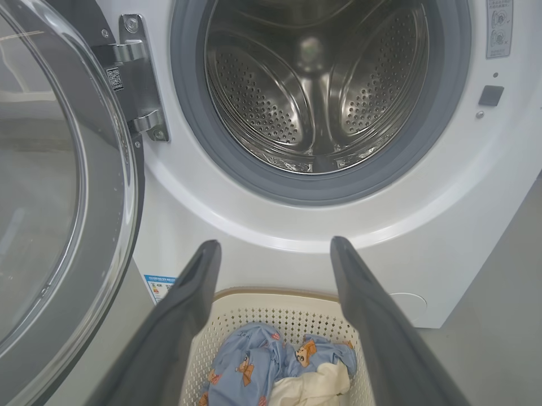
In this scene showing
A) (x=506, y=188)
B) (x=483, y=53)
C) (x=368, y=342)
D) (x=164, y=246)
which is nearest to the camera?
(x=368, y=342)

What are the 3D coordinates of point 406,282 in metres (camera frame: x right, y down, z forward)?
(0.225, 0.133, 0.456)

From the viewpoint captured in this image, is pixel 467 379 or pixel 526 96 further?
pixel 467 379

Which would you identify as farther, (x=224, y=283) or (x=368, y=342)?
(x=224, y=283)

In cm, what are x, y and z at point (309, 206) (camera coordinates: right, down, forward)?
(5.6, 0.5, 41.0)

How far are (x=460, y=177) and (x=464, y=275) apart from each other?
187 millimetres

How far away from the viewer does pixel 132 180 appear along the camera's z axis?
213mm

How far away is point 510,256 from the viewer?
716 millimetres

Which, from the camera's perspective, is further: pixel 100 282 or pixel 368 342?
pixel 100 282

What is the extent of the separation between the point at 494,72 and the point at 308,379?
46.1 cm

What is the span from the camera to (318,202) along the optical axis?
40.3 centimetres

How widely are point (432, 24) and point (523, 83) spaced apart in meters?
0.119

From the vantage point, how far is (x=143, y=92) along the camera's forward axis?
1.028 ft

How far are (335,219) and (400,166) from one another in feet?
0.392

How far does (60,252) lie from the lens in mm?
249

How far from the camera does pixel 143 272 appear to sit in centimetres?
50.6

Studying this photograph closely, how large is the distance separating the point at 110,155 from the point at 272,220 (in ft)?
0.837

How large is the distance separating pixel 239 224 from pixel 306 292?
0.549 feet

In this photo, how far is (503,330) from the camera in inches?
21.32

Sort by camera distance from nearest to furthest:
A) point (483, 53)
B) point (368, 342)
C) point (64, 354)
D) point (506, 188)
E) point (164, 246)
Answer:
1. point (368, 342)
2. point (64, 354)
3. point (483, 53)
4. point (506, 188)
5. point (164, 246)

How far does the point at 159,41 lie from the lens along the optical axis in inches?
11.62

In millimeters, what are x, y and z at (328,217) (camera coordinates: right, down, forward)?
(86, 23, 417)

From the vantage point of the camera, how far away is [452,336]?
537 millimetres
